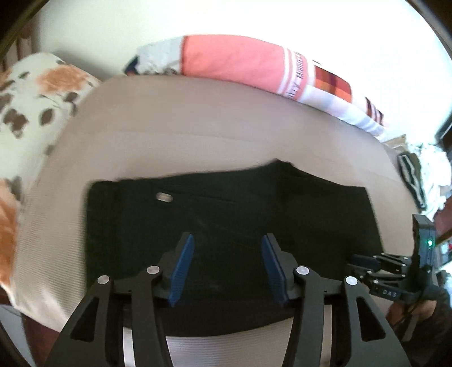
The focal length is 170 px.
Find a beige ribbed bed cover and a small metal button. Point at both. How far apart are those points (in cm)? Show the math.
Beige ribbed bed cover: pixel (197, 135), depth: about 30.4 cm
Small metal button: pixel (163, 196), depth: about 21.3 cm
Difference in the image plane: about 11.2 cm
Depth difference = 30.4 - 21.3 = 9.1 cm
Distance = sqrt(difference in the image plane^2 + depth difference^2) = sqrt(11.2^2 + 9.1^2) = 14.4 cm
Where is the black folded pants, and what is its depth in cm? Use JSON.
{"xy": [226, 209], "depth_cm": 23.2}
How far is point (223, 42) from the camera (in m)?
0.35
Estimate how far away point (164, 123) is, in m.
0.30
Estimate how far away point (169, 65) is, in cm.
38.0
